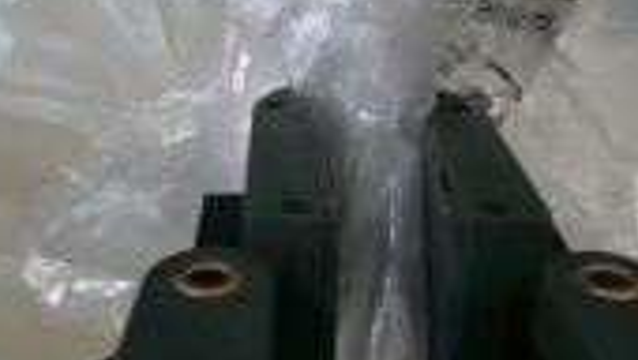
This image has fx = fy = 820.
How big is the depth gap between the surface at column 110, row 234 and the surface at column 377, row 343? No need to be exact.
0.02 meters
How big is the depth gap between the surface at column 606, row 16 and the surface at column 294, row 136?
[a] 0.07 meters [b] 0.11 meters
[b] 0.11 meters
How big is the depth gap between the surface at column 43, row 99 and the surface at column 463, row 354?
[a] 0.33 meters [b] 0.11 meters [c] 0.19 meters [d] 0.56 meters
[b] 0.11 meters
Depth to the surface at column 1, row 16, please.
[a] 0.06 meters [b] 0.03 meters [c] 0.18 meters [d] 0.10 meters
[c] 0.18 meters
